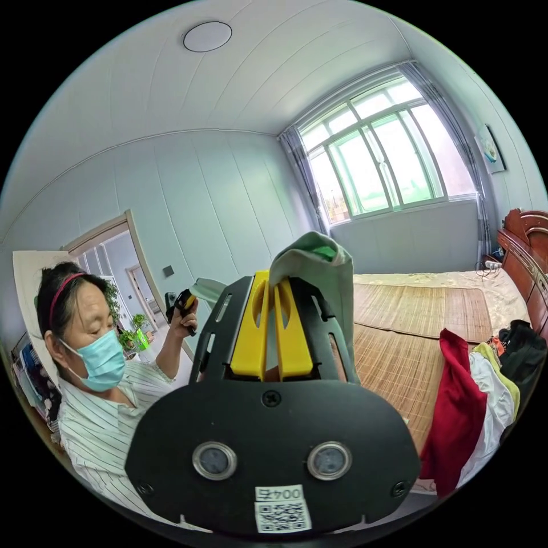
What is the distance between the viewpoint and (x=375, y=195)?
2.469 meters

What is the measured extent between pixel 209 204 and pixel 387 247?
10.863 feet

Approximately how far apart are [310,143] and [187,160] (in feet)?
8.832

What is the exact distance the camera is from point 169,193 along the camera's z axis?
1.923 m

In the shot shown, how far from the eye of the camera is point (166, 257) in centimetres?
200.4

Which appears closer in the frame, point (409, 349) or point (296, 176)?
point (409, 349)

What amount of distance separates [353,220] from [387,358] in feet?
9.467

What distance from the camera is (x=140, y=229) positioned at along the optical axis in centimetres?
171.9

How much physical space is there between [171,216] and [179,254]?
1.994 feet

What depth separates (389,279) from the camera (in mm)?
1837

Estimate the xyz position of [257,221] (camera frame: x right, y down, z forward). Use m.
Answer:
(-0.322, -1.052, 2.847)

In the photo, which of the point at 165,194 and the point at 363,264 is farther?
the point at 363,264

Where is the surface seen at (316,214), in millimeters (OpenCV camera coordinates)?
(967, -1458, 3428)

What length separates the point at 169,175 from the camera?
74.06 inches

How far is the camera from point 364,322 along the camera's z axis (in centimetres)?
131.8

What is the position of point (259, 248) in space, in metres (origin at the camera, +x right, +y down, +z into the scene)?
(-0.278, -0.550, 2.901)

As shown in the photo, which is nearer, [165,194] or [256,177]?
[165,194]

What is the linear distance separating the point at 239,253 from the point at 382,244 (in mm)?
2712

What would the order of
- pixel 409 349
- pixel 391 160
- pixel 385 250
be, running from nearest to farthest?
pixel 409 349
pixel 391 160
pixel 385 250

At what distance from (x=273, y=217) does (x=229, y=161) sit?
1.403 metres

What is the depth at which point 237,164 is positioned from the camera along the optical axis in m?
2.538

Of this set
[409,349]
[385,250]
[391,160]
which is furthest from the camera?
[385,250]

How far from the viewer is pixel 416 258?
2187mm
